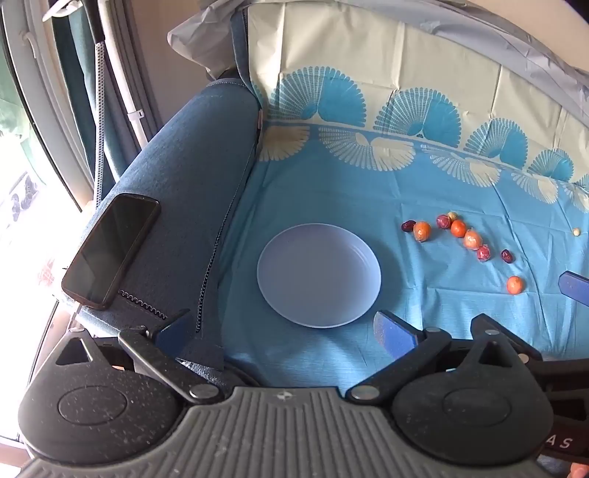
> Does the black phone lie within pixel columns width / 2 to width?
no
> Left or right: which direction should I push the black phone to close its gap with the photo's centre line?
right
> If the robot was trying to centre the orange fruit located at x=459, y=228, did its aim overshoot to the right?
no
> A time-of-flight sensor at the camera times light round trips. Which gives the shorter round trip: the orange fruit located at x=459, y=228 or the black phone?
the black phone
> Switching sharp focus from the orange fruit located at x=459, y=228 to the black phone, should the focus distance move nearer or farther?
nearer
